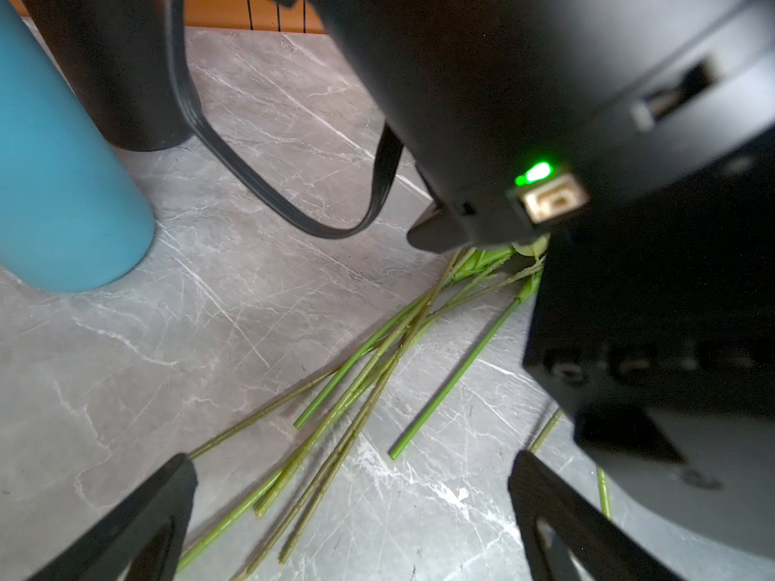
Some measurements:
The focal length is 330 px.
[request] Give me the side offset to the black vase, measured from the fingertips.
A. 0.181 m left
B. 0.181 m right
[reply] A
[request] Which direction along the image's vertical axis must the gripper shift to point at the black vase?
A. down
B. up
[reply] B
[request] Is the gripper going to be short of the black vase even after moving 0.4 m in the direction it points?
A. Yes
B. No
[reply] B
